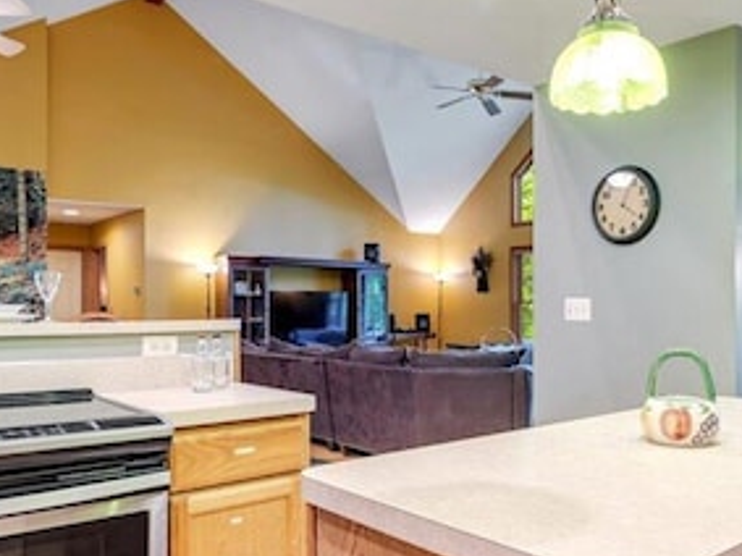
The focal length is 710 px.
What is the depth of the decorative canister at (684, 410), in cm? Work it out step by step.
Edges: (680, 348), (680, 447)
Actual span ≈ 21.5 cm
Apparent span = 447 − 348 = 99 px
Distance = focal length × actual span / apparent span = 710 × 21.5 / 99 = 154.2 cm
